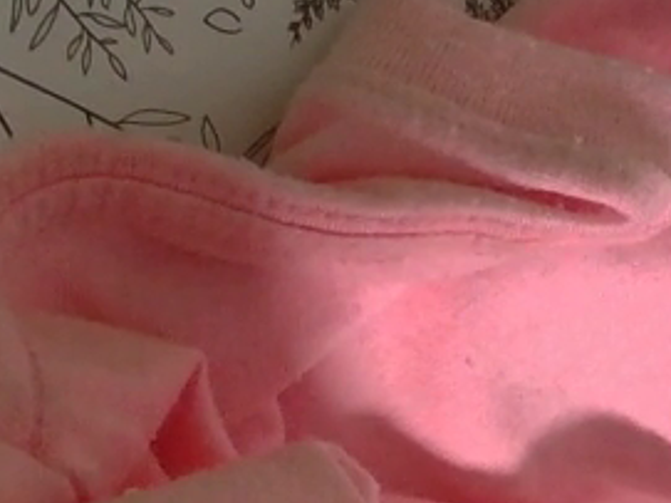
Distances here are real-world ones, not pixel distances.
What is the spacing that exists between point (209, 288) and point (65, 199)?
0.076 feet

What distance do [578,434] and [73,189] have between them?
0.353 ft

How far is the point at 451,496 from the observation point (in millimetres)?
166

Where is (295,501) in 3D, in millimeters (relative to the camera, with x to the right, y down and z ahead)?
(-4, 23, 89)

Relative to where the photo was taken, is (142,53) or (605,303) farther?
(605,303)

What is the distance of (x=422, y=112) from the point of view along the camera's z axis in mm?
126

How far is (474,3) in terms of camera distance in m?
0.144

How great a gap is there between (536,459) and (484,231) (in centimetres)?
5.8

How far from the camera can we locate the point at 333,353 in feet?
0.470

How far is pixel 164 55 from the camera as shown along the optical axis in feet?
0.409

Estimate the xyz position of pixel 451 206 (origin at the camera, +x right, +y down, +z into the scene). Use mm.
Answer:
(16, -6, 129)

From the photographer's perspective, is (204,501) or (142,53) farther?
(142,53)

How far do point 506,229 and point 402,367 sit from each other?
0.030 m

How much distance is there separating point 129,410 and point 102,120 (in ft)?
0.123

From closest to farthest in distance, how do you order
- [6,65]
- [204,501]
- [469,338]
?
[204,501] → [6,65] → [469,338]

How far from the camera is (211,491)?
8.8 cm

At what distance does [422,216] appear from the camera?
0.422 ft

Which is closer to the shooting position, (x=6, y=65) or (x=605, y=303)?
(x=6, y=65)

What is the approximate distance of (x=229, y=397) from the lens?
0.132 m

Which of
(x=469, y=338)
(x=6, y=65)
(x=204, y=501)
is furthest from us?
(x=469, y=338)

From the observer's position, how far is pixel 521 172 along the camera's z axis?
12.8 cm

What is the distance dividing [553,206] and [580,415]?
58 mm

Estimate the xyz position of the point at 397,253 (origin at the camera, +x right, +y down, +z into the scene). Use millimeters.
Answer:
(9, 0, 133)
